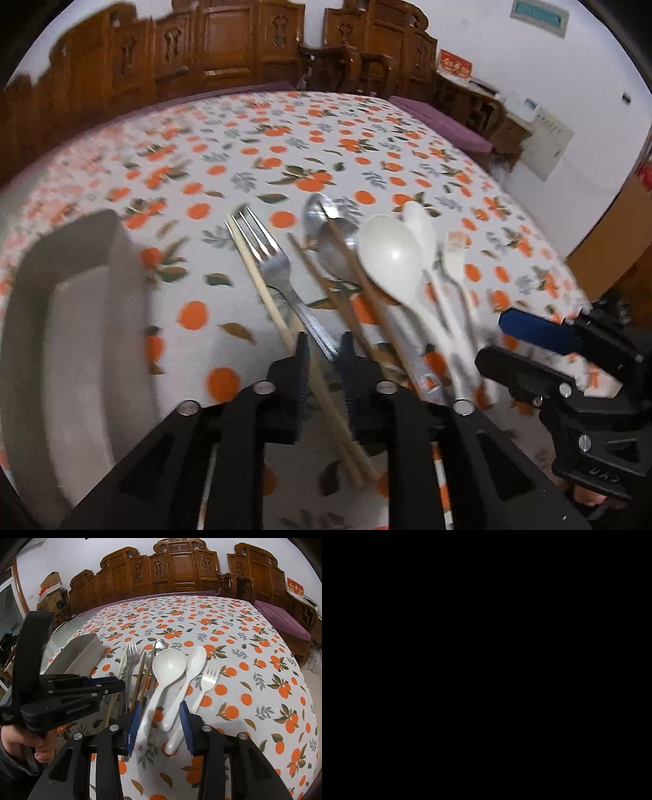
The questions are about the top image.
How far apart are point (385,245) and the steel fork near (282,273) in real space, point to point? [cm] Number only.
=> 7.7
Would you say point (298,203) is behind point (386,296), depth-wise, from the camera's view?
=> yes
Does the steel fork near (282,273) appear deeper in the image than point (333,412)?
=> yes
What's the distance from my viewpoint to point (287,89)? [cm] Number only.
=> 80.8
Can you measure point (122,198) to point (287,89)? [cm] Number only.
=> 91.5
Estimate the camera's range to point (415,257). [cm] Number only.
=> 18.6
